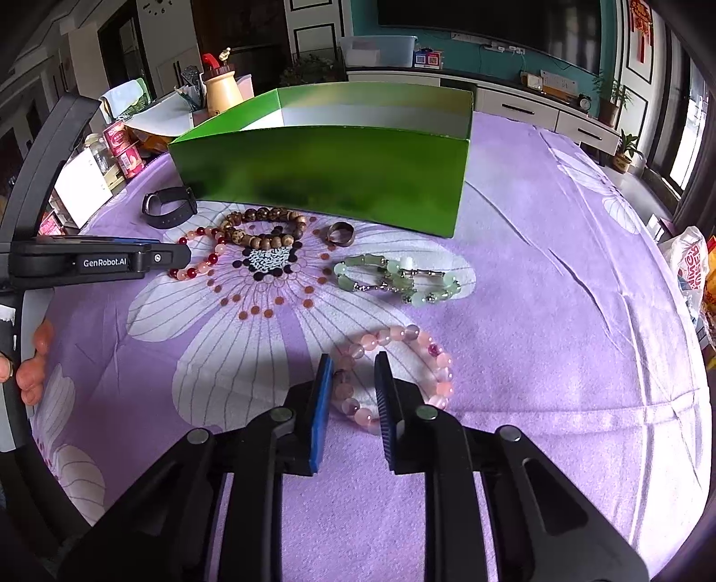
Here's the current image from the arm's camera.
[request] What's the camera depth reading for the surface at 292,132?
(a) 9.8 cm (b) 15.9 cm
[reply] b
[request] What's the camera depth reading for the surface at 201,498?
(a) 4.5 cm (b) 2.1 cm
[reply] a
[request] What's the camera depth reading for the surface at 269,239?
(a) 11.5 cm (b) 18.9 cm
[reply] b
